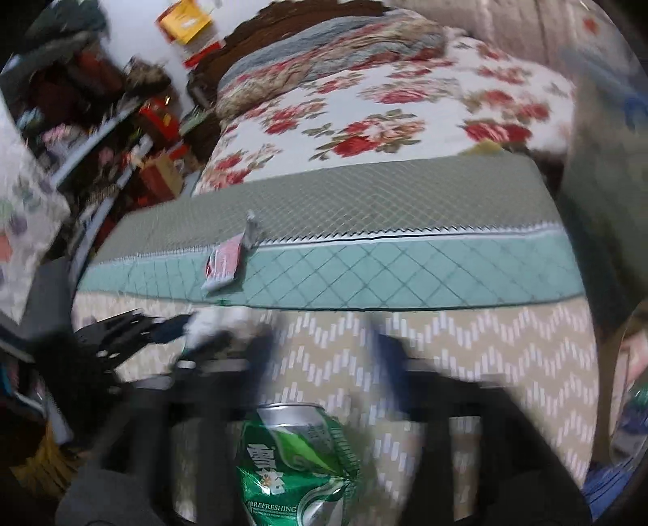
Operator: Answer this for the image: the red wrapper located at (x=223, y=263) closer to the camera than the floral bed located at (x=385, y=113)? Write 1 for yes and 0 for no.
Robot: 1
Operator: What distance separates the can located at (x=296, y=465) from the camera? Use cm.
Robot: 11.9 cm
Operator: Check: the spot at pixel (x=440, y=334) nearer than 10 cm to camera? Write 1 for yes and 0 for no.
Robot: 0
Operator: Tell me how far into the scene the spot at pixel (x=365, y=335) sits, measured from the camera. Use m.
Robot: 0.208 m
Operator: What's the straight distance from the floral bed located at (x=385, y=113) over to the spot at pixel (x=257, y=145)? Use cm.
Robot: 39.3 cm
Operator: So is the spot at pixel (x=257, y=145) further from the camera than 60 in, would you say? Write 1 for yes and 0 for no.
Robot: 0
